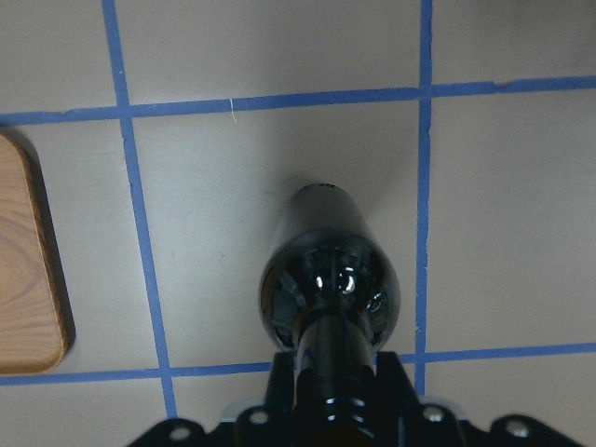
[request] Let me know whether the point at (x=540, y=196) is farther from the camera than 700 millimeters.
Options: No | Yes
[reply] No
[request] From the camera's point of view, is the point at (x=317, y=277) or the point at (x=445, y=137) farther away?
Options: the point at (x=317, y=277) | the point at (x=445, y=137)
[reply] the point at (x=445, y=137)
[request] Give me the range from the camera to the point at (x=399, y=188).
Options: 785 millimeters | 361 millimeters | 1708 millimeters
[reply] 361 millimeters
[request] Next, the distance between the point at (x=540, y=196) and the point at (x=191, y=142).
Options: 613 millimeters | 2649 millimeters | 1274 millimeters | 295 millimeters
[reply] 295 millimeters
[request] How far apart, point to point, are the point at (x=445, y=137) and the point at (x=21, y=193)?
Options: 167 millimeters | 354 millimeters
[reply] 354 millimeters
[request] Please tell me the depth of the point at (x=88, y=121) as seen from the camera.
Options: 347 millimeters | 72 millimeters | 205 millimeters | 121 millimeters
[reply] 347 millimeters
[request] What's the depth of the point at (x=21, y=193) in this frame?
Options: 239 millimeters | 359 millimeters
[reply] 359 millimeters
[request] depth from camera for the point at (x=191, y=142)
Options: 556 millimeters | 879 millimeters | 351 millimeters
[reply] 351 millimeters
